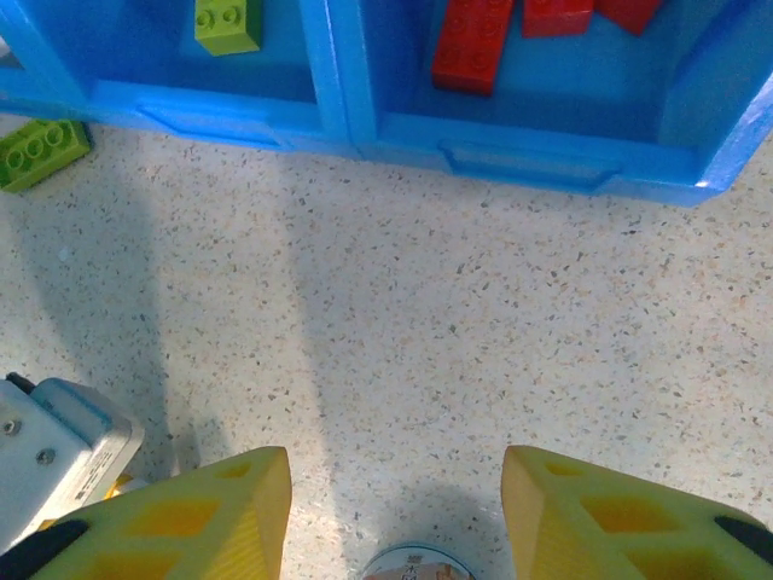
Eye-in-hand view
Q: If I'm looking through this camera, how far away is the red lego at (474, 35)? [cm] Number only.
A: 23.1
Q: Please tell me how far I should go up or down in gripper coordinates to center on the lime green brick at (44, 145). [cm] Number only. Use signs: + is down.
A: -2.6
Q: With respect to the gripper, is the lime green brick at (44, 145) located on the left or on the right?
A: left
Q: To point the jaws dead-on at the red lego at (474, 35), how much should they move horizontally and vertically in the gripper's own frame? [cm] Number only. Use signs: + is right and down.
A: [4.0, -8.4]
